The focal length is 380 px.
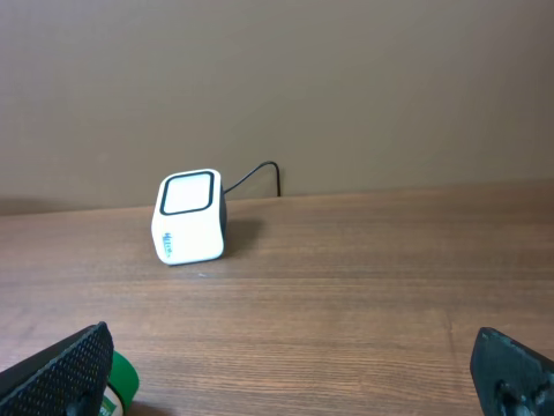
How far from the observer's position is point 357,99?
54.7 cm

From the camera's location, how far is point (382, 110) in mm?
546

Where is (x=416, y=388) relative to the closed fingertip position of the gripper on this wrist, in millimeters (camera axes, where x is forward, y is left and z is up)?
(185, -102, -103)

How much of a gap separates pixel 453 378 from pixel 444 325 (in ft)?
0.188

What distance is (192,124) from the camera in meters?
0.616

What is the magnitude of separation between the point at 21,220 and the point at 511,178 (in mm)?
884

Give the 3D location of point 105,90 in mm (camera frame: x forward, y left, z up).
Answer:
(616, 278, 190)

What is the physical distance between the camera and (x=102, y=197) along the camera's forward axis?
0.722 meters

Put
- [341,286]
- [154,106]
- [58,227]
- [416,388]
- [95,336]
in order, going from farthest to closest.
[58,227]
[154,106]
[341,286]
[416,388]
[95,336]

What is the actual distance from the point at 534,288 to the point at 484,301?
0.054 meters

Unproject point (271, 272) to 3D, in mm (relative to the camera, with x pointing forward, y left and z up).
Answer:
(449, 6, -76)

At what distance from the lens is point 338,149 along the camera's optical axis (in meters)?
0.589

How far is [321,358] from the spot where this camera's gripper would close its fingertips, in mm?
247

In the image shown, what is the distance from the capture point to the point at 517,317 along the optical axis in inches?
12.78

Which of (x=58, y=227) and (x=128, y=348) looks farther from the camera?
(x=58, y=227)

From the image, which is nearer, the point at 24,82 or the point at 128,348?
the point at 128,348

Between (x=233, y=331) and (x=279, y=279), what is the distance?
0.088 m

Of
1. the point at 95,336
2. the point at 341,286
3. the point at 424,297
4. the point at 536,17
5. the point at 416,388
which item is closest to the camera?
the point at 95,336

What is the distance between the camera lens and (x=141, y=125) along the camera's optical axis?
2.081 ft

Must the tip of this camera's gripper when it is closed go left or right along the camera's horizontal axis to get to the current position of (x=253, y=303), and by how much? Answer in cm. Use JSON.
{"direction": "left", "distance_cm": 2.9}

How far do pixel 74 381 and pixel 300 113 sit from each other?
0.530m

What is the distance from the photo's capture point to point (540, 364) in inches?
2.73

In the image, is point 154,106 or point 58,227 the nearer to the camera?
point 154,106

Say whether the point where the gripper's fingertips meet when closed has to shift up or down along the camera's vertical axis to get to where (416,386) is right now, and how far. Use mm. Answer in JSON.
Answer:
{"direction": "down", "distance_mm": 102}

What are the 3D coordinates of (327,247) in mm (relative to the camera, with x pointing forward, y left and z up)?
(478, -65, -51)

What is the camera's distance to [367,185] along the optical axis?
1.998ft

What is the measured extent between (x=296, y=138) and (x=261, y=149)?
0.061 m
